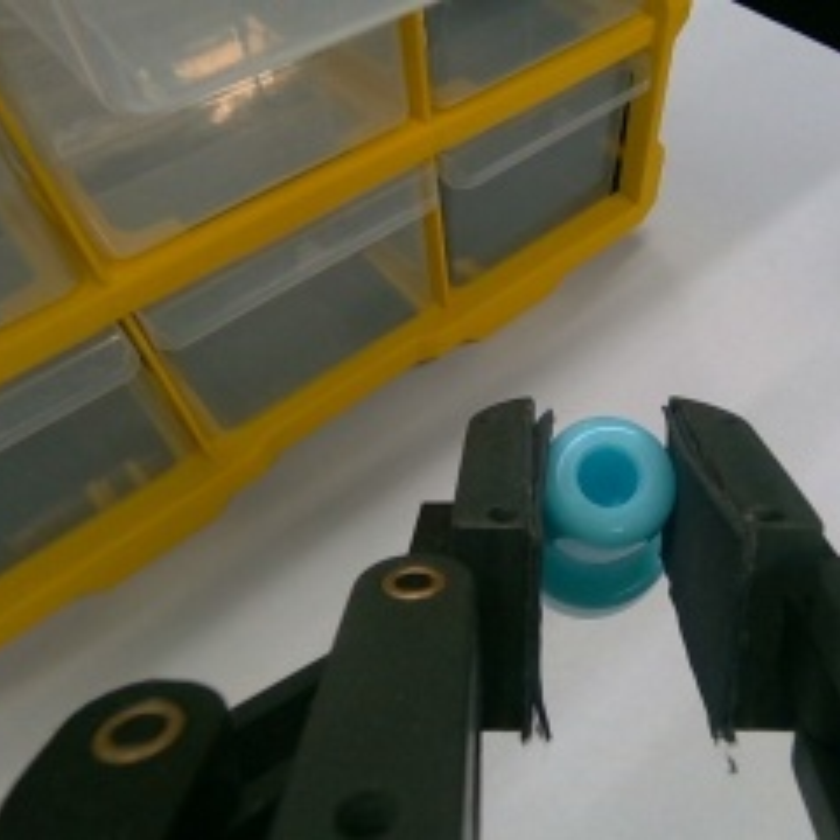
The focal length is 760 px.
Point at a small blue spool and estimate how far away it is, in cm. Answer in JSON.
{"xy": [610, 481], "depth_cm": 9.8}
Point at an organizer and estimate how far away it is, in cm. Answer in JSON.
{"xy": [159, 215], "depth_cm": 22.3}
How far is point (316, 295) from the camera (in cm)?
29.4
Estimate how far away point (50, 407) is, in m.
0.225
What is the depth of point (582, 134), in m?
0.347
